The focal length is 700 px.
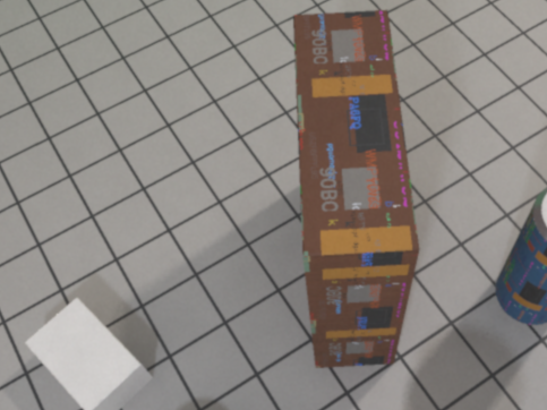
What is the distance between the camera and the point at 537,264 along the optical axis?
44.8cm

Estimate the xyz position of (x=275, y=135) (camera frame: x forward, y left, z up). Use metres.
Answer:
(0.634, -0.002, 0.063)

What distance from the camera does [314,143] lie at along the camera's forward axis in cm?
38.5

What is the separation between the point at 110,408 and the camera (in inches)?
20.13

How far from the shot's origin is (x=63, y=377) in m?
0.503

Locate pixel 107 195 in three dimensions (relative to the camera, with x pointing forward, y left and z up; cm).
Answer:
(61.8, 14.4, 0.9)

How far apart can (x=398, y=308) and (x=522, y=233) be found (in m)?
0.106

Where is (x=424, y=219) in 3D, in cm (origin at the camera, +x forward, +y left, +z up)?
(58.0, -12.6, -1.2)

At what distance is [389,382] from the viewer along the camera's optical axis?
517 mm

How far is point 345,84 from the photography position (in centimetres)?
40.3

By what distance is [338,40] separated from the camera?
0.420 metres

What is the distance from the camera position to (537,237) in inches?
16.93

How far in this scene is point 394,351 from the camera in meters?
0.496
